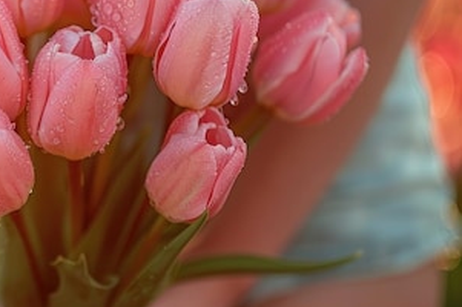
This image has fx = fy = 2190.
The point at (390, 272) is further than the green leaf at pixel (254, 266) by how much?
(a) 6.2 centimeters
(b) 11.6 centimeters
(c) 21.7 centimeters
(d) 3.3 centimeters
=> (c) 21.7 centimeters
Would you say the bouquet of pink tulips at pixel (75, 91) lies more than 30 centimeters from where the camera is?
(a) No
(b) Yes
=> (b) Yes
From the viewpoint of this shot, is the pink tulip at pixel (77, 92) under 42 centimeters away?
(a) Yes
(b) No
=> (b) No
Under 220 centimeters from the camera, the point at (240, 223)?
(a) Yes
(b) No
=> (a) Yes
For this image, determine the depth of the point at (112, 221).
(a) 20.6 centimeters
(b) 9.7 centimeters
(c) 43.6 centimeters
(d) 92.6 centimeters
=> (d) 92.6 centimeters
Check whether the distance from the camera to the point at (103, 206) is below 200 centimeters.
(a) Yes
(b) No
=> (a) Yes
